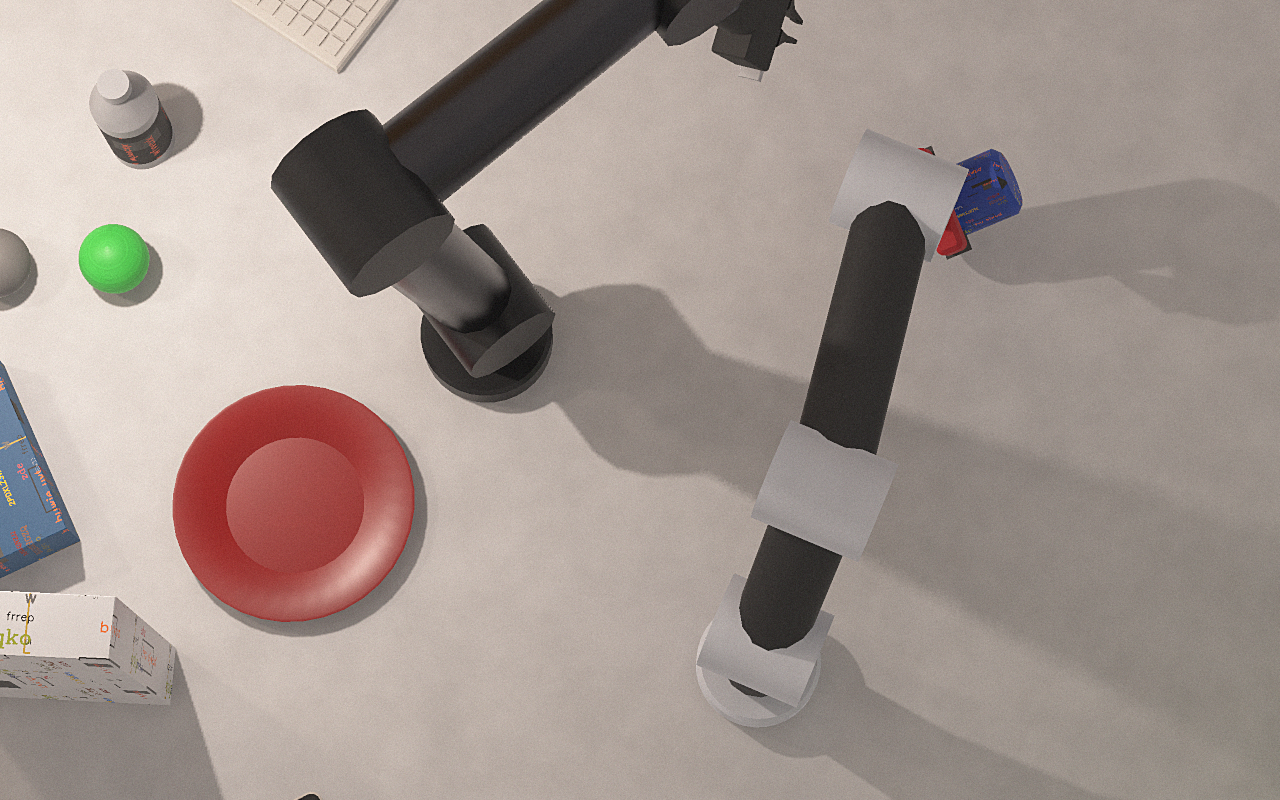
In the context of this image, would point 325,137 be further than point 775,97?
No

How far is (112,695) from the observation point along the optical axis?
2303mm

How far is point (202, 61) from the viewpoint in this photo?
2511 millimetres

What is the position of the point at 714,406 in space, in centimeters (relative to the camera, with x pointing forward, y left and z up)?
(242.5, -7.1, -0.6)

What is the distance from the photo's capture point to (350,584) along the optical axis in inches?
93.25

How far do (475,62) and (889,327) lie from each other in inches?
16.62

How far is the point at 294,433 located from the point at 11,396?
0.870 ft

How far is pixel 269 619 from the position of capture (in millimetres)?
2357

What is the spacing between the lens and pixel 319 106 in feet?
8.20

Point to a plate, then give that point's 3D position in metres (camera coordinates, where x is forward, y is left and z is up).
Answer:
[293, 503], at (2.397, 0.327, -0.098)

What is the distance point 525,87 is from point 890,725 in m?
0.76

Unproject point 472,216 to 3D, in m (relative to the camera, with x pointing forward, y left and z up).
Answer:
(2.471, 0.163, 0.179)

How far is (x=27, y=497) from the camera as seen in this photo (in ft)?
7.67

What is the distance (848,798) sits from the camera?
7.655 ft

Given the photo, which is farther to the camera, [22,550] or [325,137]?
[22,550]

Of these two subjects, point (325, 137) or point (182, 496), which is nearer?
point (325, 137)

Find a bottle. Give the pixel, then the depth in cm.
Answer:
(131, 119), 237.6 cm

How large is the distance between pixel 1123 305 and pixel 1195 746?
1.402 feet

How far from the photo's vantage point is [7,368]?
2.43m
